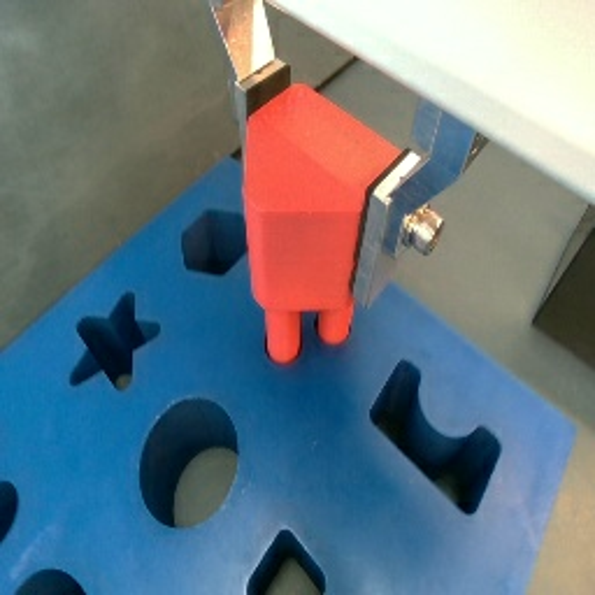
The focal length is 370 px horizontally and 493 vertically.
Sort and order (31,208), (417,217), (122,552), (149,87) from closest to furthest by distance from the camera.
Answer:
1. (417,217)
2. (122,552)
3. (31,208)
4. (149,87)

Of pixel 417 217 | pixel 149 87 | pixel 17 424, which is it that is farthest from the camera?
pixel 149 87

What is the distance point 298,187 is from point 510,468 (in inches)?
4.96

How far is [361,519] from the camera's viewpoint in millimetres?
146

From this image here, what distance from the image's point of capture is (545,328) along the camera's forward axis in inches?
9.42

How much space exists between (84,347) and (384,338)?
15.5 centimetres

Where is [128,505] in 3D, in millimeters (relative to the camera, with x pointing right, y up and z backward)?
(-68, -65, -151)

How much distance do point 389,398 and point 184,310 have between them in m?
0.117

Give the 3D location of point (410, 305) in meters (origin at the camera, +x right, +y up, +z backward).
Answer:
(0.064, -0.002, -0.193)

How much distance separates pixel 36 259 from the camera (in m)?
0.249

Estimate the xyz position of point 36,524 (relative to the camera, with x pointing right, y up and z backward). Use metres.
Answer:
(-0.105, -0.070, -0.149)

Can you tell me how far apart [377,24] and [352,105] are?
1.036 feet

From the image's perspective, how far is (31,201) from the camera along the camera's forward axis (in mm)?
247

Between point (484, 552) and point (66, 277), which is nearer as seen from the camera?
point (484, 552)

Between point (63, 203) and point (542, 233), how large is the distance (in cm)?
36.1

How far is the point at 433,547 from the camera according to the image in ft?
0.461

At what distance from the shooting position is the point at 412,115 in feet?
1.179

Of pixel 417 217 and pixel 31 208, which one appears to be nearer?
pixel 417 217

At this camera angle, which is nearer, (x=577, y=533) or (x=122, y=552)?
(x=122, y=552)

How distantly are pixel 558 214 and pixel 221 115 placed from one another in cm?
29.0

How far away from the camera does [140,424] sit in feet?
0.550

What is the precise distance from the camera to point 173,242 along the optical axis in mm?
220

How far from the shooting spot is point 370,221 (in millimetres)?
120
